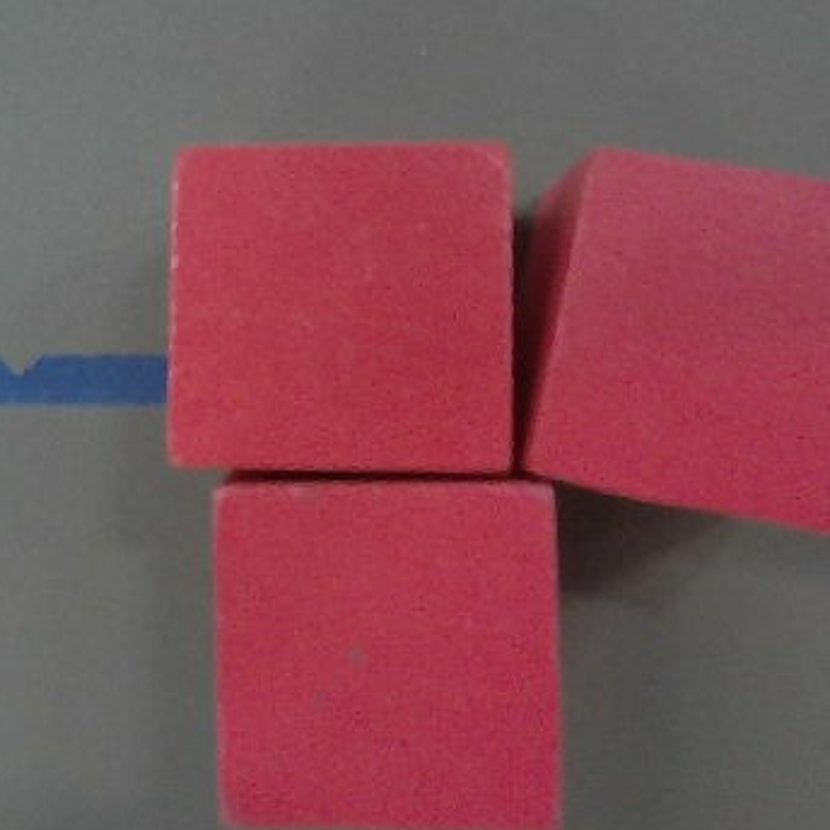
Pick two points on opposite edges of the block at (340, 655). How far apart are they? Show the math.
Actual size ≈ 5.3 cm
Opposite edges: (218, 655), (556, 655)
Apparent size = 556 - 218 = 338 px
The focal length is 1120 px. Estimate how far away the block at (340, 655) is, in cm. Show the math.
Depth = focal length · actual size / apparent size = 1120 · 5.3 / 338 = 17.6 cm
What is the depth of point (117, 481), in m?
0.228
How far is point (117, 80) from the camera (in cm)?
23.5
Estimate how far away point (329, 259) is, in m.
0.183
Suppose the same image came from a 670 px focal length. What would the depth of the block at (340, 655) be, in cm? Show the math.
Depth = focal length · actual size / apparent size = 670 · 5.3 / 338 = 10.5 cm
